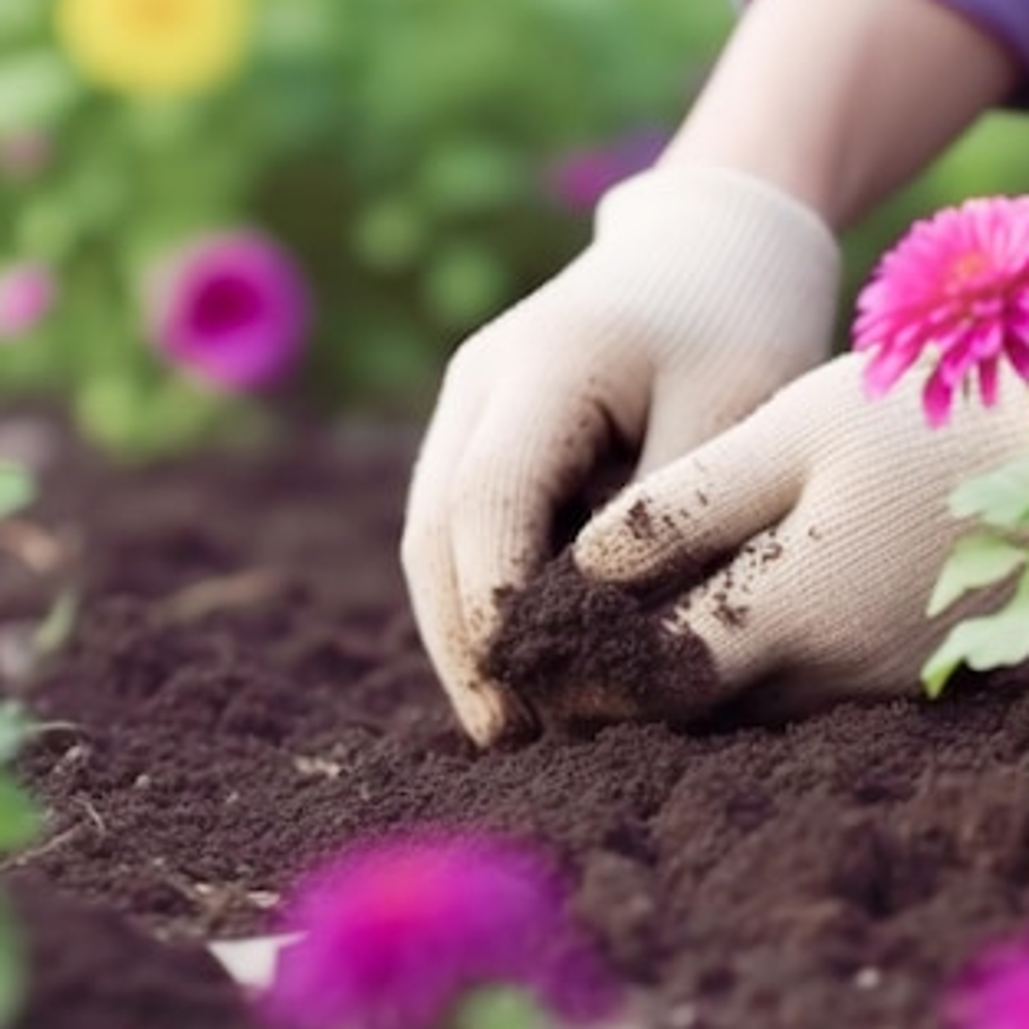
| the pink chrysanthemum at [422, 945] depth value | 89 centimetres |
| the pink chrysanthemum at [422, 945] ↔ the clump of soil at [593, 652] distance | 32 centimetres |
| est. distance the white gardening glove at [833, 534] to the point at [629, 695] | 7 centimetres |
